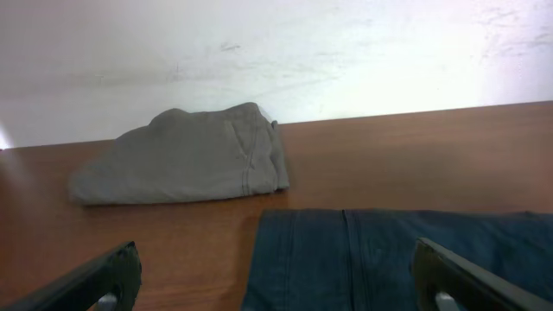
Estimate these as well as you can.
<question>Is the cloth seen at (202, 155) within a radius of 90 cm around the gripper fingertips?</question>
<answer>Yes</answer>
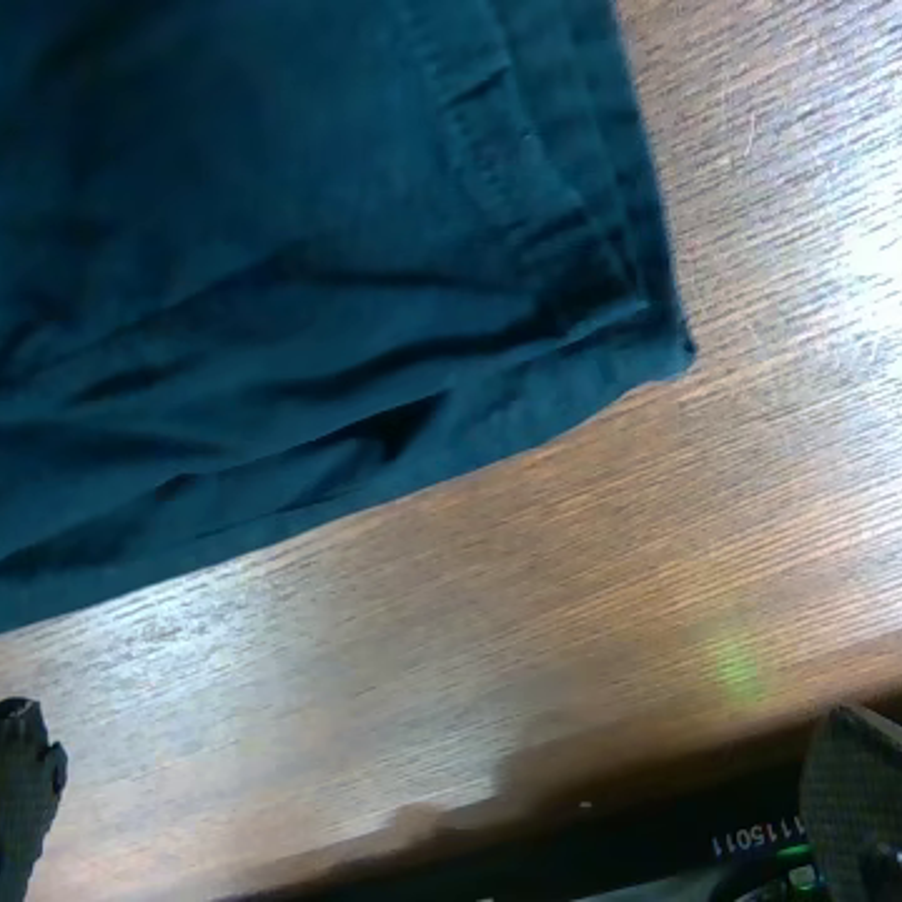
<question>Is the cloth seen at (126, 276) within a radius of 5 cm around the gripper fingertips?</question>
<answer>No</answer>
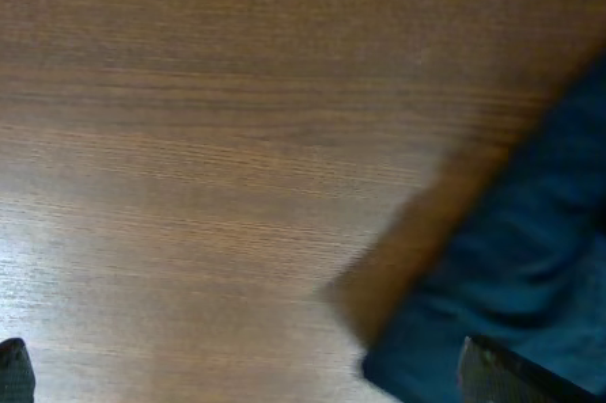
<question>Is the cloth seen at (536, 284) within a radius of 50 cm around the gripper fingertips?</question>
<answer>Yes</answer>
